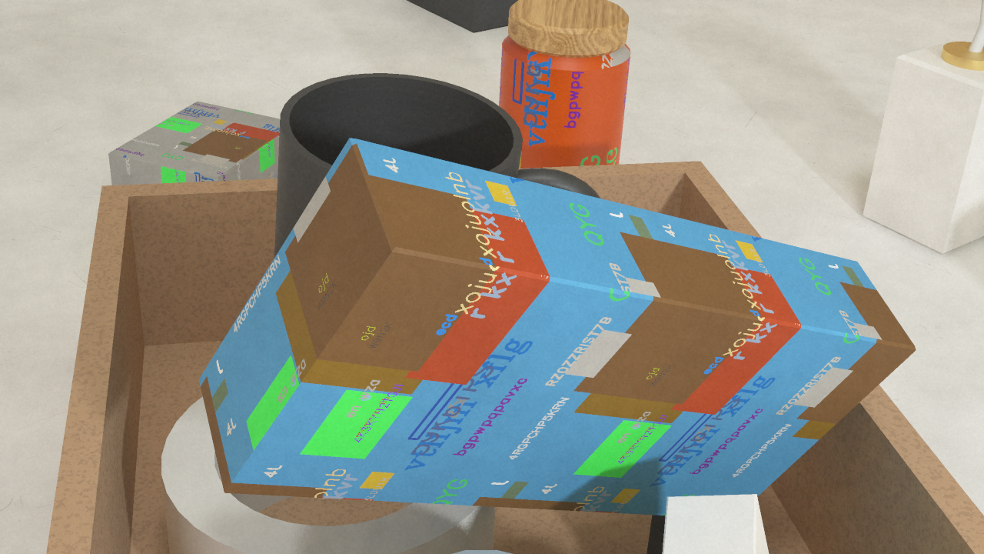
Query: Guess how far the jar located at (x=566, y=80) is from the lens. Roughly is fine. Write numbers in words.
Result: Twenty-five inches
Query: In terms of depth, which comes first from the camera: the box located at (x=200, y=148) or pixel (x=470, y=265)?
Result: Pixel (x=470, y=265)
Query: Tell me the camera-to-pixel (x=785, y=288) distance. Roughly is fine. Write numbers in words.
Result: Fourteen inches
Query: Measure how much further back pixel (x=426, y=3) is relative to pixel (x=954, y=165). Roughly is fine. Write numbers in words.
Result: Thirteen inches
